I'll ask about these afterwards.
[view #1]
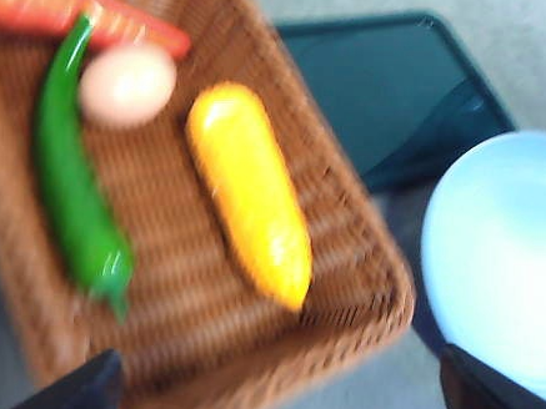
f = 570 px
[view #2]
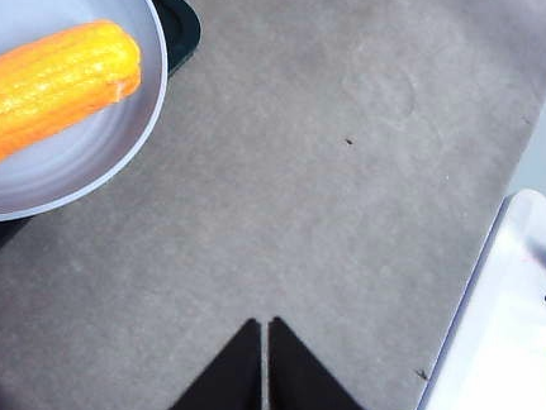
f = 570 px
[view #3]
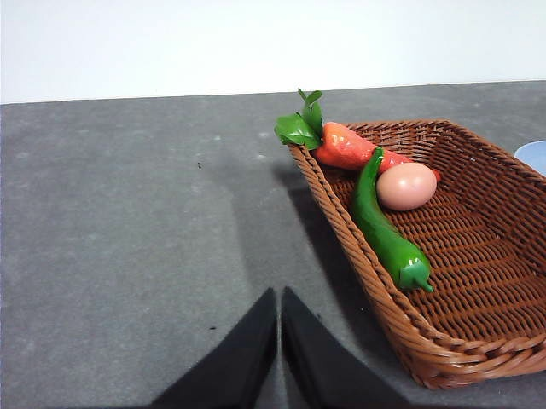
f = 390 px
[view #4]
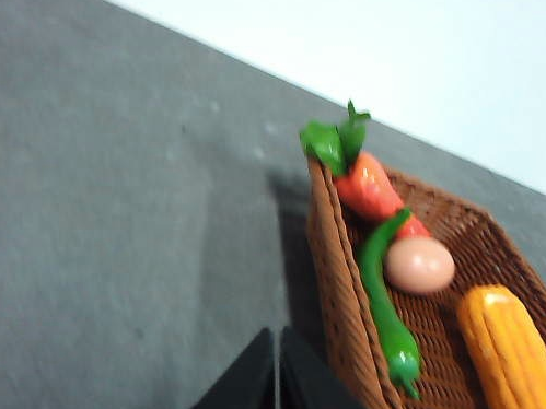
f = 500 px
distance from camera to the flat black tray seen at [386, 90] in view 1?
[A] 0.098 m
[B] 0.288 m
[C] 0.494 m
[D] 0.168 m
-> C
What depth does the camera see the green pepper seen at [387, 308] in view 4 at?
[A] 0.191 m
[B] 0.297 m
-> B
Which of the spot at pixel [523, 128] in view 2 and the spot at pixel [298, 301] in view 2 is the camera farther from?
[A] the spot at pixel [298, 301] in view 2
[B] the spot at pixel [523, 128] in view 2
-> B
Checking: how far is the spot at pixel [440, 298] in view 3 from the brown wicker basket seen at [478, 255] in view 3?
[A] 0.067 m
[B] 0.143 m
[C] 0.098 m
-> A
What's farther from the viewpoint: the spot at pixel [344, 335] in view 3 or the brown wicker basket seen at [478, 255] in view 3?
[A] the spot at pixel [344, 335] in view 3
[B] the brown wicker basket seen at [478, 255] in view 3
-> B
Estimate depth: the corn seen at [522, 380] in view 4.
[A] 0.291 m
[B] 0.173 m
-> A
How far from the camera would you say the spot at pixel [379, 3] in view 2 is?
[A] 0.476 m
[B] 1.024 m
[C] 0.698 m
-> A
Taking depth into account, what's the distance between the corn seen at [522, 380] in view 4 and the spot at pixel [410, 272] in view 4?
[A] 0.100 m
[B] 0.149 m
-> A
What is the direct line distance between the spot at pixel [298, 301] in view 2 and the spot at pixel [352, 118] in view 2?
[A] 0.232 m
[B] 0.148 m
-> B
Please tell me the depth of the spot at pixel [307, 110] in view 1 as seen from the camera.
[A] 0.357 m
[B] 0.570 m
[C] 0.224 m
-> A
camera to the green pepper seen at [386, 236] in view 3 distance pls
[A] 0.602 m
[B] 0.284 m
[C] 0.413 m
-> B
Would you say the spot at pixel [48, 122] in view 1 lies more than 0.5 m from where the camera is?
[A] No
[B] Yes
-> A
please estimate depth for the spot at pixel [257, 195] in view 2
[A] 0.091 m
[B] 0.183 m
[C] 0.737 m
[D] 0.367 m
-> D
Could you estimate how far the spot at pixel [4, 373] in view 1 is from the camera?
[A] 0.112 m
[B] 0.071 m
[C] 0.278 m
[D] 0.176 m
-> C
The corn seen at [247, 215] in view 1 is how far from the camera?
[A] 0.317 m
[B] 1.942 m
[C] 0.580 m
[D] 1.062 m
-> A
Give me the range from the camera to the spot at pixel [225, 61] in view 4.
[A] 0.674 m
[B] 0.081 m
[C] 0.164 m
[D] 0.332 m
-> A
